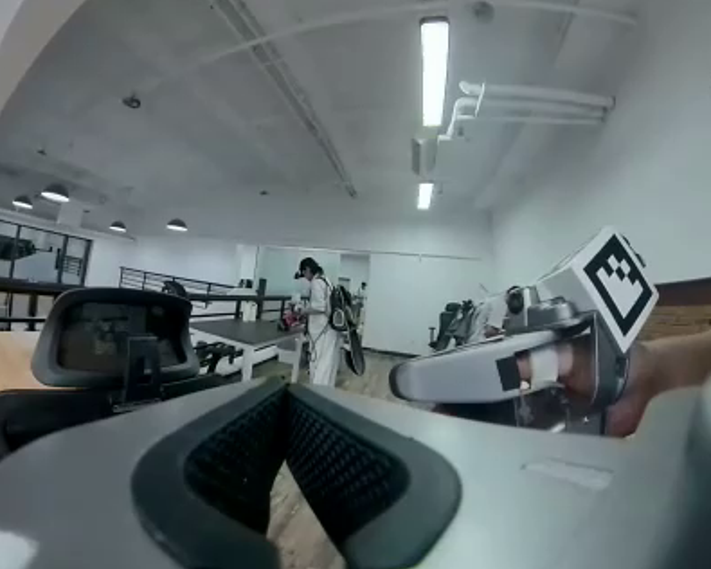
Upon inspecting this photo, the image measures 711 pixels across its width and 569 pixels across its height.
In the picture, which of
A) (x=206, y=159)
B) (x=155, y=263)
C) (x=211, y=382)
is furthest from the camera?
(x=155, y=263)

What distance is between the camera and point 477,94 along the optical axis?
5.907 feet

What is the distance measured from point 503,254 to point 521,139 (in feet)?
8.119

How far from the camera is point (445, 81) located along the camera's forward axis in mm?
1798

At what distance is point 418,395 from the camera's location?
0.190 meters

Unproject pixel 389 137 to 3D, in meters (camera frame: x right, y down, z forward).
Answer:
(0.578, -2.112, 3.693)

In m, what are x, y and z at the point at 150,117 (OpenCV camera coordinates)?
(-2.989, -2.515, 2.833)

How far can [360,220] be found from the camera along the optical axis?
19.782 feet

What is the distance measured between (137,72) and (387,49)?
2.930m

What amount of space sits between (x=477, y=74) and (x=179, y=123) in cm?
405.8

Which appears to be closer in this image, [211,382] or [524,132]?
[211,382]

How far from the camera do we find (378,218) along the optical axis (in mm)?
6009

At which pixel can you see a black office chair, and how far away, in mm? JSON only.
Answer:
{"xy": [108, 355], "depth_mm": 361}

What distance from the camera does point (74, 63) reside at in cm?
143.6

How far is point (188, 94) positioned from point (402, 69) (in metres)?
2.660

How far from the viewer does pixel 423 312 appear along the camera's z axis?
19.421 ft

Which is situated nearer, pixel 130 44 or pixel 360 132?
pixel 130 44

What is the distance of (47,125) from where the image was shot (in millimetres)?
2207
